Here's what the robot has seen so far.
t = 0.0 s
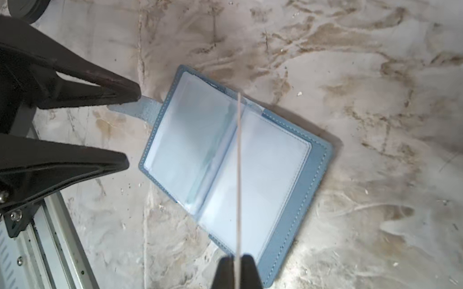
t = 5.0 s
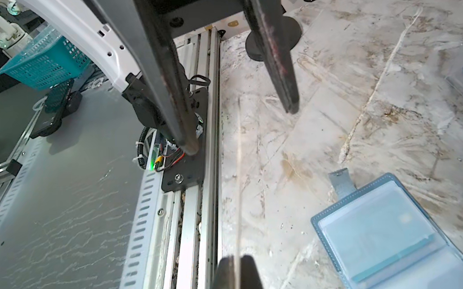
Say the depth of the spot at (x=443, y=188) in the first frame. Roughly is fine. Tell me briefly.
Depth: 18 cm.
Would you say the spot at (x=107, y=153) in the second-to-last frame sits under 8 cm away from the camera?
no
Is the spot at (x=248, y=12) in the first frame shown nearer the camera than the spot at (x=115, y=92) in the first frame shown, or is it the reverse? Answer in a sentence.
That's the spot at (x=115, y=92) in the first frame shown.
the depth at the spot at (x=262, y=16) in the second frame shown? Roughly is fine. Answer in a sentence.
That's 10 cm.
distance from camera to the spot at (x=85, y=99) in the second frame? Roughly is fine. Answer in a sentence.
That's 79 cm.
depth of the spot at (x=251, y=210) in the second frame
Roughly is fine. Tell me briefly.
Around 40 cm.
